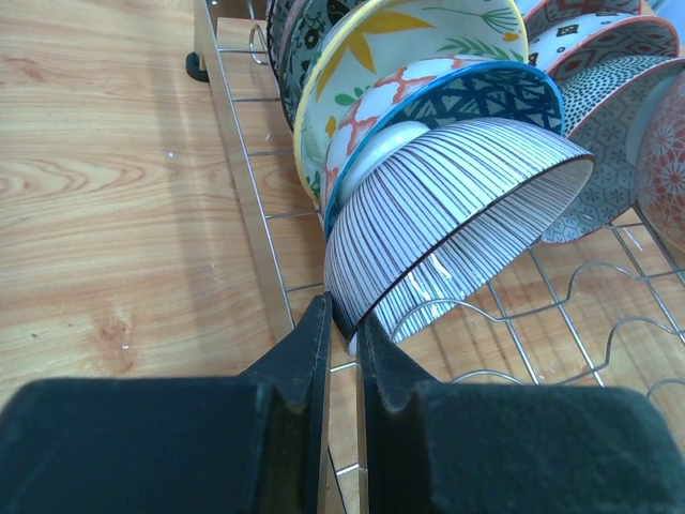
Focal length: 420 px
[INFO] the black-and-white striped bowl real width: 9 centimeters.
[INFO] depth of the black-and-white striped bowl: 12 centimeters.
